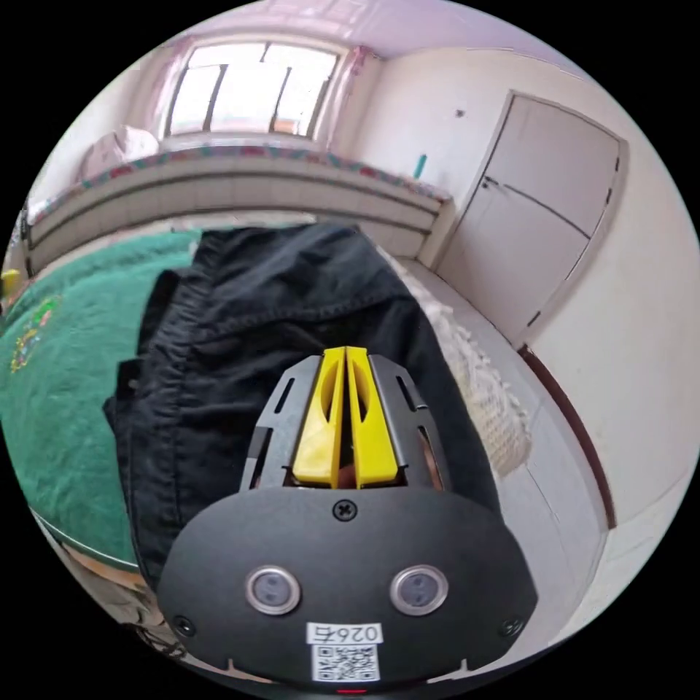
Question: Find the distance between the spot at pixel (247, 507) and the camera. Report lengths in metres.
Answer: 0.042

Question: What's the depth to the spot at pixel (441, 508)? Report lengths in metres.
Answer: 0.043

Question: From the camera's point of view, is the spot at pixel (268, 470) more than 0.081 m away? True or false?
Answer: false

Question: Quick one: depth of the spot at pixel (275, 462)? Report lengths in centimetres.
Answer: 6.1

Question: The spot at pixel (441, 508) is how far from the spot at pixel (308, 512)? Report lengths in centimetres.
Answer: 3.6

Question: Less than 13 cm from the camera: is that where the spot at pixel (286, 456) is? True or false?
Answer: true

